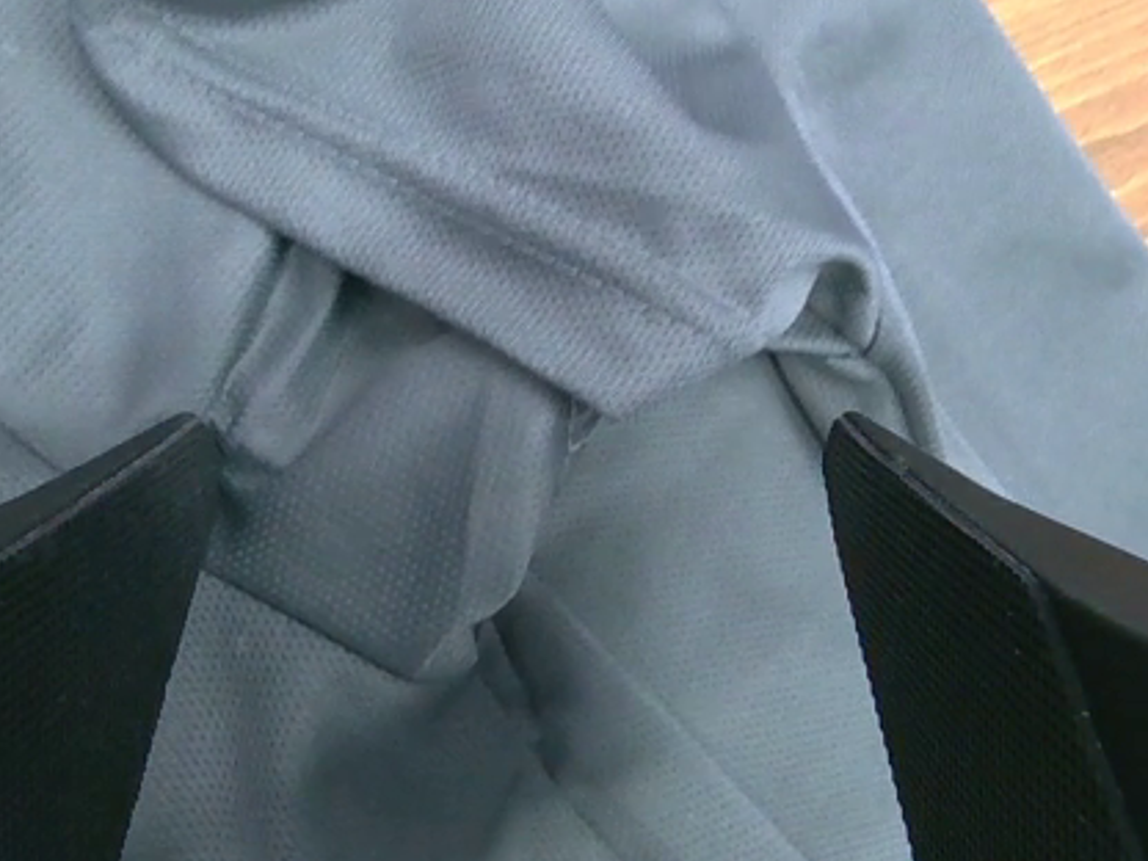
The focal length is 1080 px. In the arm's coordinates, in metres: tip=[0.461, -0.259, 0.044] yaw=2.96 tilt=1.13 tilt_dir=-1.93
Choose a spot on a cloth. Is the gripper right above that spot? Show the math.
Cloth: pixel (396, 53)
Where the gripper would land: (488, 446)
Error right in the picture ~ -0.016 m
Error up in the picture ~ 0.060 m
Picture right, in the arm's axes = (cos(yaw), sin(yaw)) = (cos(2.96), sin(2.96)) = (-0.984, 0.181)
Picture up, in the arm's axes = (-sin(yaw), cos(yaw)) = (-0.181, -0.984)
Move = error right * picture right + error up * picture up = -0.016 * (-0.984, 0.181) + 0.060 * (-0.181, -0.984) = (0.005, -0.062) m
Goal = tip + move = (0.461, -0.259) + (0.005, -0.062) = (0.466, -0.321) m
Distance to move = sqrt(0.005**2 + (-0.062)**2) = 0.062 m
Lined up (within 0.02 m)? 0.062 >= 0.02, so no
